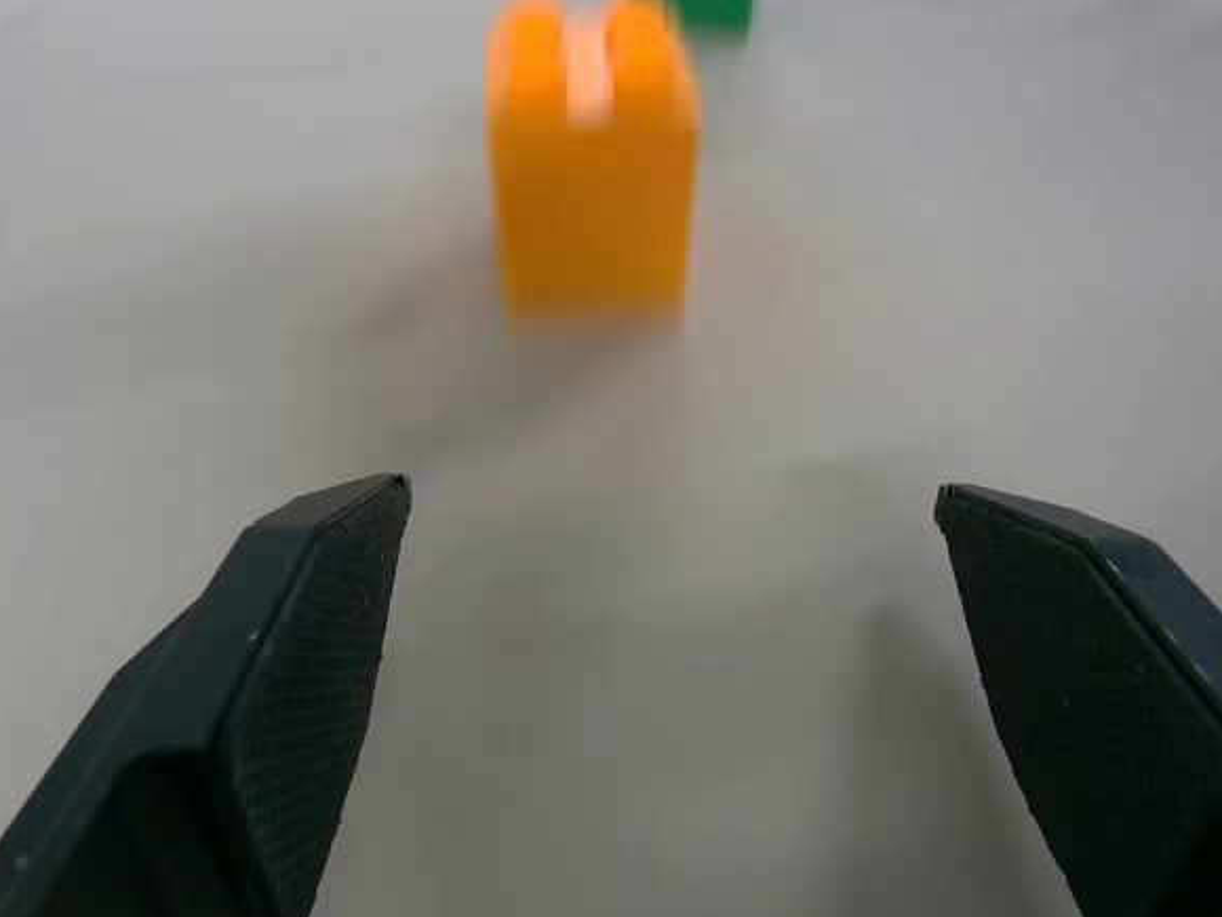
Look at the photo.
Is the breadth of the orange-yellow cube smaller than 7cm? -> yes
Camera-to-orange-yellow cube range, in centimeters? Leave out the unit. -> 12.7
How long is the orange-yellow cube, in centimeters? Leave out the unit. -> 4.9
